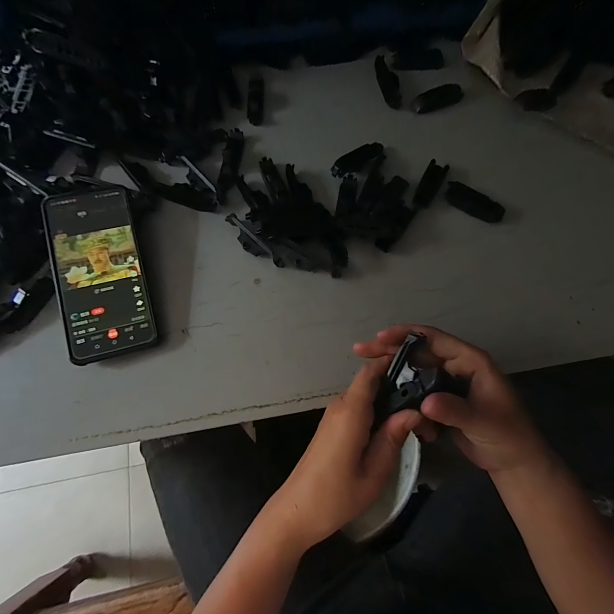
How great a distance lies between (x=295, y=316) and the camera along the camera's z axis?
31.0cm

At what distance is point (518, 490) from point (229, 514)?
0.29m

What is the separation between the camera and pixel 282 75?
401 mm

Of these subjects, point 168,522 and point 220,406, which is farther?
point 168,522

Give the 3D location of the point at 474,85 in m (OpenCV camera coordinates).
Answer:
(0.212, -0.281, 0.388)

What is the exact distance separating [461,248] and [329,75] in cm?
28.9

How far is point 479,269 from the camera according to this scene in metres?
0.33

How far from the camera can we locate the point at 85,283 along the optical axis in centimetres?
29.2

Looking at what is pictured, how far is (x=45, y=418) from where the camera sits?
0.28m

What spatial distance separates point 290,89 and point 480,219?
0.942 feet

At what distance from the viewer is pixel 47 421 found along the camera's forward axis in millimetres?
284

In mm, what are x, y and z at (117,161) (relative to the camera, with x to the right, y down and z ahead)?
(-220, -169, 355)

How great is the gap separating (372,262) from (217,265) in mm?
164

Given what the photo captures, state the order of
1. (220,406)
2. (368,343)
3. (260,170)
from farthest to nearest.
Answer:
(260,170) → (220,406) → (368,343)

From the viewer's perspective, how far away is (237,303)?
0.32m

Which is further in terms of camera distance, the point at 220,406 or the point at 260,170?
the point at 260,170

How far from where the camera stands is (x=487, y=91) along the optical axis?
38.2cm

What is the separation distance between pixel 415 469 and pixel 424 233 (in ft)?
1.13

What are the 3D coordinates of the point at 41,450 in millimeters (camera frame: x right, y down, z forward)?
(-237, 128, 274)

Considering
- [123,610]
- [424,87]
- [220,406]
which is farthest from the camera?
[123,610]

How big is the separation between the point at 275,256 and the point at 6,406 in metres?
0.29

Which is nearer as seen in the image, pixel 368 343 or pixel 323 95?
pixel 368 343

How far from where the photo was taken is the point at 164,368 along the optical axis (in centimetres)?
29.3
